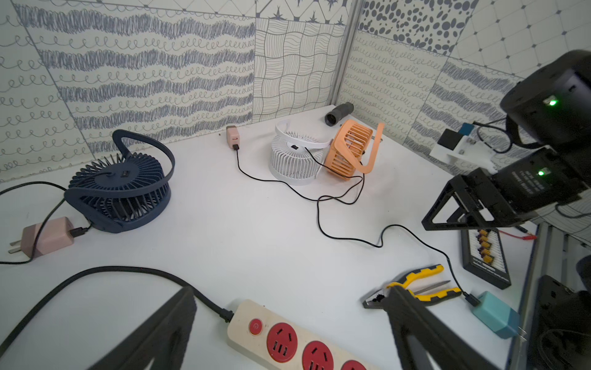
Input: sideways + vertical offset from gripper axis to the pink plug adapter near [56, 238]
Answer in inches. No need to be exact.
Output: Shift 13 in left and 5 in down.
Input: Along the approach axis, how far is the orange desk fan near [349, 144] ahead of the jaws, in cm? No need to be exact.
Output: I'd say 37 cm.
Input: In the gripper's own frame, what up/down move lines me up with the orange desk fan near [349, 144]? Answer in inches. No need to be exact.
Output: You'd move 2 in down.
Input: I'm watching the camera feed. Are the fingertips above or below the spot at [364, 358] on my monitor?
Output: In the photo, the fingertips are above the spot at [364, 358].
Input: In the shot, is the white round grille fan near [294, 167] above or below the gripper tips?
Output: In the shot, the white round grille fan near [294, 167] is above the gripper tips.
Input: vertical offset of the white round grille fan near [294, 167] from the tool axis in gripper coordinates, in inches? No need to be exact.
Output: It's 4 in down.
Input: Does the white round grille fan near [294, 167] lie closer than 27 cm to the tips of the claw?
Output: No.
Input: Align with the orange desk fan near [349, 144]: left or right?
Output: Right, judging by the image.
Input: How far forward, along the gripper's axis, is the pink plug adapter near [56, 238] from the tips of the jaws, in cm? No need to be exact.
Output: 17 cm along the approach axis.
